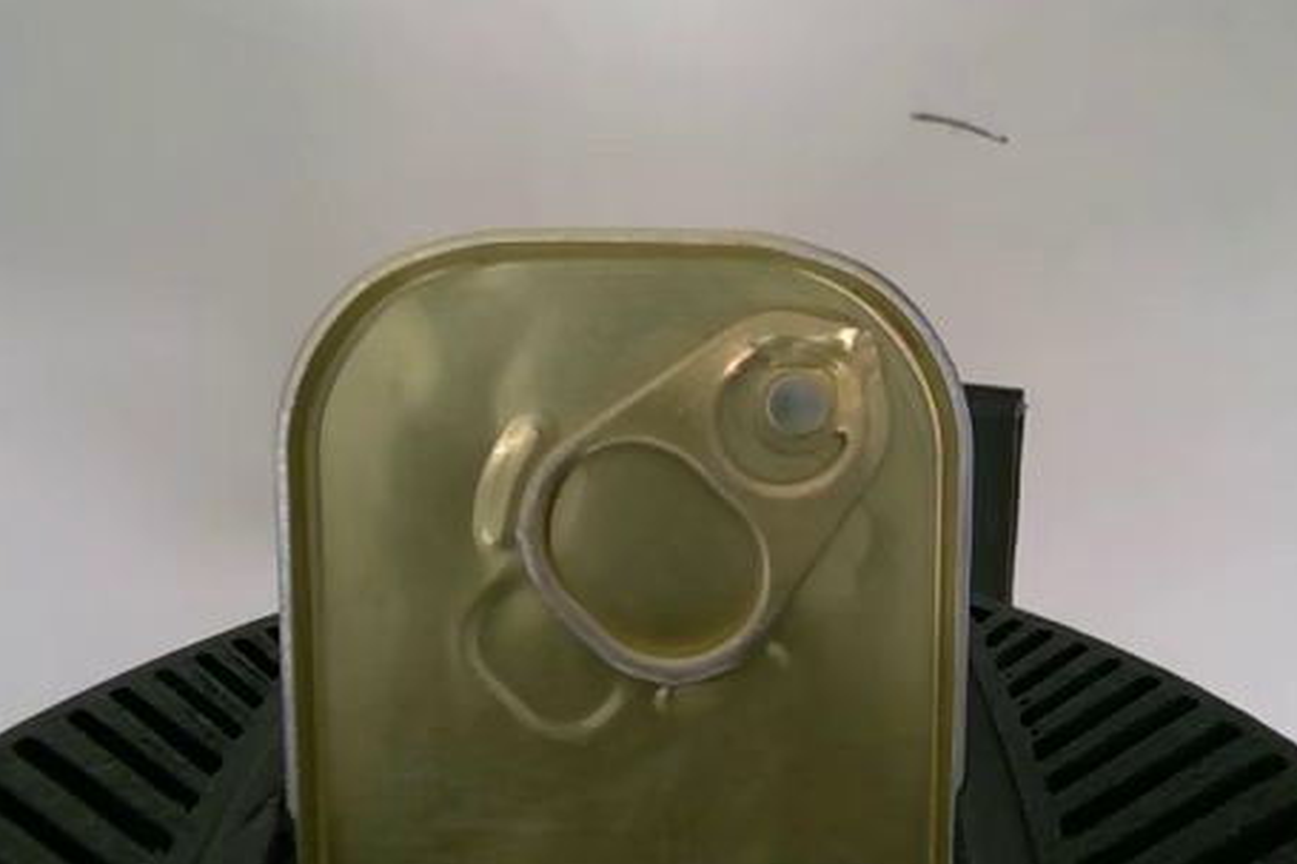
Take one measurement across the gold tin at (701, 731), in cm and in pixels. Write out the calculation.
Physical size: about 5.5 cm
Opposite edges: (292, 731), (956, 731)
Size in pixels = 956 - 292 = 664 px
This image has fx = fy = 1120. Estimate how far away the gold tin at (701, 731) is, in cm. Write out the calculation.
Distance = focal length * physical size / size in pixels = 1120 * 5.5 / 664 = 9.3 cm
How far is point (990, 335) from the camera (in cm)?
24.8
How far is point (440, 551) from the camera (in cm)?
9.0
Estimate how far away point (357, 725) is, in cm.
9.0
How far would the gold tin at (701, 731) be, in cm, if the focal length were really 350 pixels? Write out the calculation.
Distance = focal length * physical size / size in pixels = 350 * 5.5 / 664 = 2.9 cm
